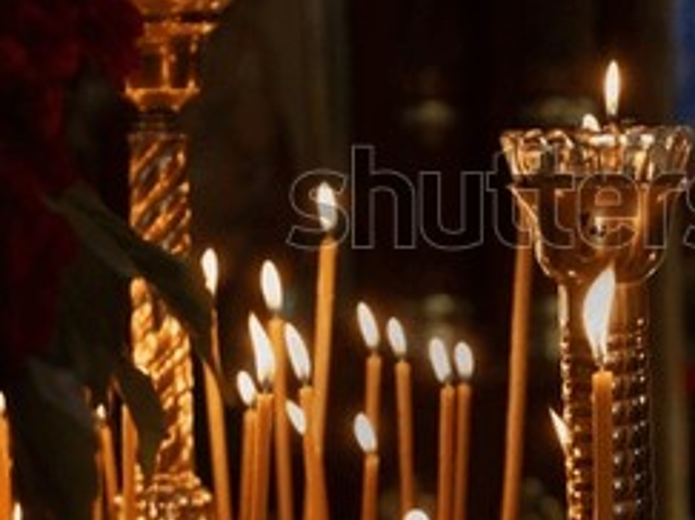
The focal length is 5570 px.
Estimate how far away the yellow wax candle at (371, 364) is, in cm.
266.5
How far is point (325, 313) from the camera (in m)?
2.685
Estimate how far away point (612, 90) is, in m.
2.535
